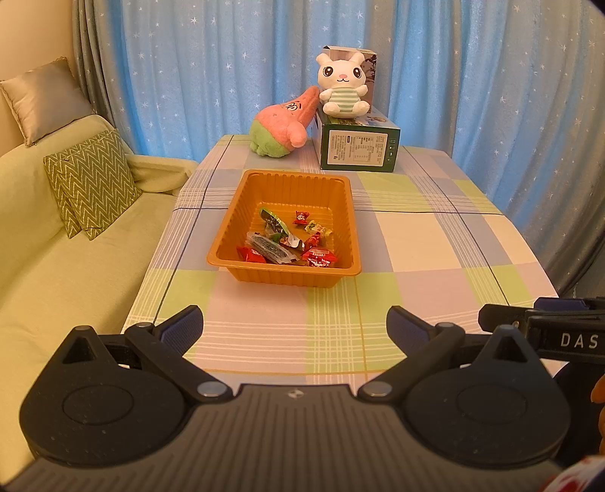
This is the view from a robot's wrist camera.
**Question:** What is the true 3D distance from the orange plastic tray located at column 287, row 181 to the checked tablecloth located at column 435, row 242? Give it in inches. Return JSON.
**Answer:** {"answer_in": 12.9}

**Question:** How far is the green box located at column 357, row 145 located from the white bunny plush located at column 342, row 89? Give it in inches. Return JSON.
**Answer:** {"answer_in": 6.0}

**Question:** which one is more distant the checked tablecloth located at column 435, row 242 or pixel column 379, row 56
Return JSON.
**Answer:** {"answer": "pixel column 379, row 56"}

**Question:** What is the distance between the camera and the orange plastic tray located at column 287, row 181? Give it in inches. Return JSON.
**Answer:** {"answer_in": 22.7}

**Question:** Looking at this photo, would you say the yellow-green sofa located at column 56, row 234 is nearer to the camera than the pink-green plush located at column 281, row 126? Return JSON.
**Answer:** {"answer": false}

